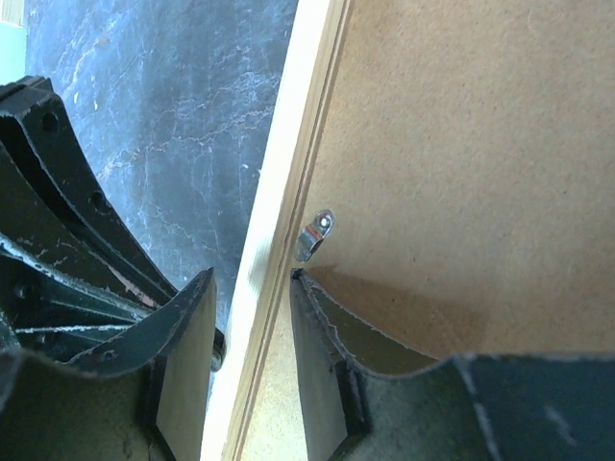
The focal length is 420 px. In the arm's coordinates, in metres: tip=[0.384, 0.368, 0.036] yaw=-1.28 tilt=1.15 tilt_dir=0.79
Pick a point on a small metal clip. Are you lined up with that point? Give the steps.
Small metal clip: pixel (317, 230)
Where the gripper would land, going straight down: (268, 277)
Error right in the image ≈ 0.018 m
Error up in the image ≈ 0.017 m
Image right, in the arm's axes = (cos(yaw), sin(yaw)) = (cos(-1.28), sin(-1.28)) = (0.287, -0.958)
Image up, in the arm's axes = (-sin(yaw), cos(yaw)) = (0.958, 0.287)
Move = error right × image right + error up × image up = 0.018 × (0.287, -0.958) + 0.017 × (0.958, 0.287) = (0.021, -0.012) m
Goal = tip + move = (0.384, 0.368) + (0.021, -0.012) = (0.405, 0.356) m
Length of the move = √(0.021² + (-0.012)²) = 0.024 m
Lined up (within 0.02 m)? 0.024 ≥ 0.02, so no
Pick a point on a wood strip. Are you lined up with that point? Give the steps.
Wood strip: pixel (308, 69)
Where the gripper would land, going straight down: (268, 277)
Error right in the image ≈ 0.023 m
Error up in the image ≈ 0.069 m
Image right, in the arm's axes = (cos(yaw), sin(yaw)) = (cos(-1.28), sin(-1.28)) = (0.287, -0.958)
Image up, in the arm's axes = (-sin(yaw), cos(yaw)) = (0.958, 0.287)
Move = error right × image right + error up × image up = 0.023 × (0.287, -0.958) + 0.069 × (0.958, 0.287) = (0.073, -0.002) m
Goal = tip + move = (0.384, 0.368) + (0.073, -0.002) = (0.457, 0.366) m
Length of the move = √(0.073² + (-0.002)²) = 0.073 m
Lined up (within 0.02 m)? 0.073 ≥ 0.02, so no
